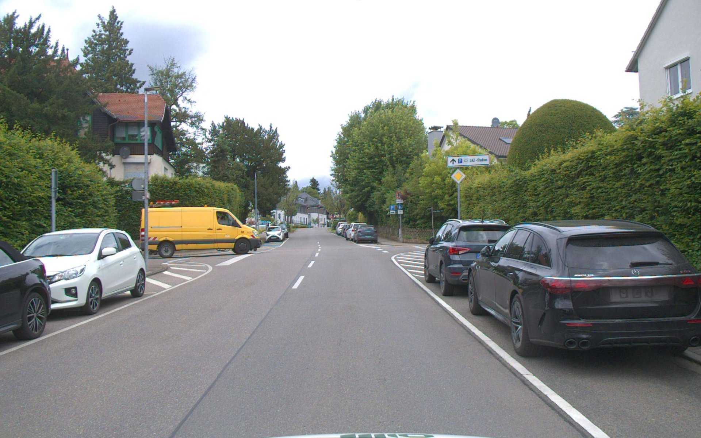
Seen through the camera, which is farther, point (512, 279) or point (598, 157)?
point (598, 157)

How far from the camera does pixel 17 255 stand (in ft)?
26.7

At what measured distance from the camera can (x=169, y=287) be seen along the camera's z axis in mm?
14566

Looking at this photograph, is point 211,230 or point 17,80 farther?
point 17,80

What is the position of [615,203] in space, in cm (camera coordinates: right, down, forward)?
(519, -23, 1183)

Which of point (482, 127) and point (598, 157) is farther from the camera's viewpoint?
point (482, 127)

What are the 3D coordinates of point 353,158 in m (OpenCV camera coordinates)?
(-0.25, -6.10, 66.48)

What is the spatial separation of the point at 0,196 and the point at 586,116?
53.0 feet

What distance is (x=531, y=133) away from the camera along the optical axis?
18.2m

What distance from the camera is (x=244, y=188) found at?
59216mm

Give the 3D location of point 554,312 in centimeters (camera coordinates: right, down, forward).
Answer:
(201, 94, 599)

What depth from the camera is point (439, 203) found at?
45221 millimetres

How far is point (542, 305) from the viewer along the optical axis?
251 inches

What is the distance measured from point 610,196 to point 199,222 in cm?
2152

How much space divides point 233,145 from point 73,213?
4238cm

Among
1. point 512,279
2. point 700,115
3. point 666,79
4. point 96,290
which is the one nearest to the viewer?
point 512,279

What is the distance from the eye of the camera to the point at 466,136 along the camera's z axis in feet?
175

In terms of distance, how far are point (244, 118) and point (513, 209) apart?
1891 inches

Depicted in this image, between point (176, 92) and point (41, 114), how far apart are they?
34369 millimetres

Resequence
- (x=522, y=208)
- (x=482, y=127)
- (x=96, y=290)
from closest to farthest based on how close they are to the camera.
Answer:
(x=96, y=290)
(x=522, y=208)
(x=482, y=127)

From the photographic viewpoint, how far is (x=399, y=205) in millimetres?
48757

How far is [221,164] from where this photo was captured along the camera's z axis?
55.3 meters

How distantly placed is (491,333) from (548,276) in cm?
234
